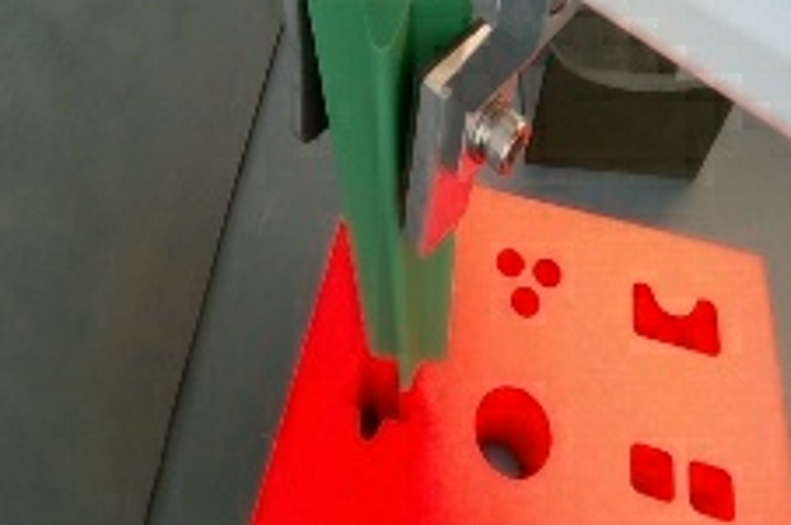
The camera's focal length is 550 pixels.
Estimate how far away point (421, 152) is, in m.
0.122
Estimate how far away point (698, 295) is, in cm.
28.6
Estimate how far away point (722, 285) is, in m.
0.288
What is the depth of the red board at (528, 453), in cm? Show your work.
Physical size ≈ 23.4 cm
Edge pixels: (274, 453), (785, 453)
Size in the image = 785 − 274 = 511 px
Depth = focal length × physical size / size in the image = 550 × 23.4 / 511 = 25.2 cm
